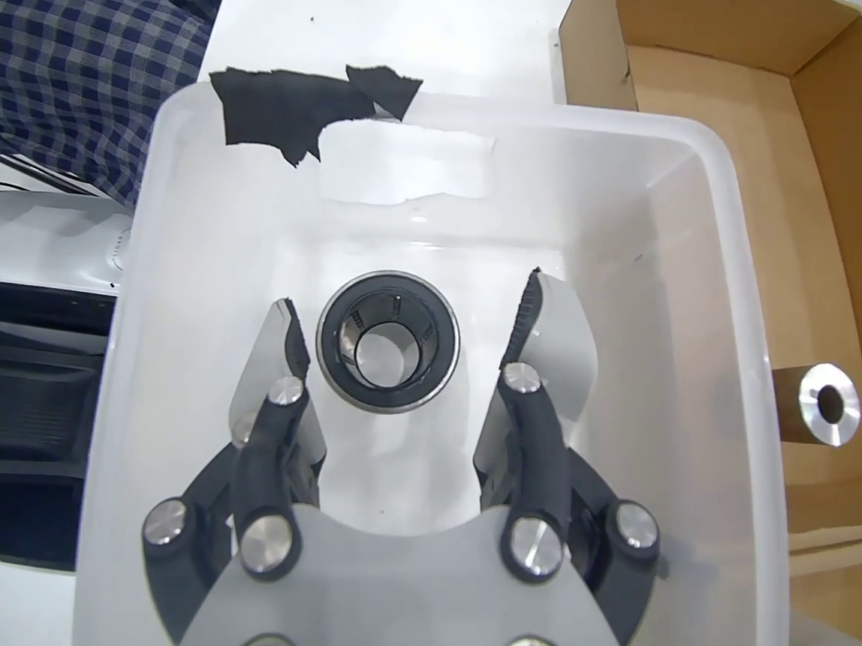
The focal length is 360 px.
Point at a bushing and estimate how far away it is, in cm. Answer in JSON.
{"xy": [332, 351], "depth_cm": 12.3}
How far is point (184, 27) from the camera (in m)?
0.30
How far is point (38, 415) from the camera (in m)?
0.45
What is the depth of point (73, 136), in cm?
32.8
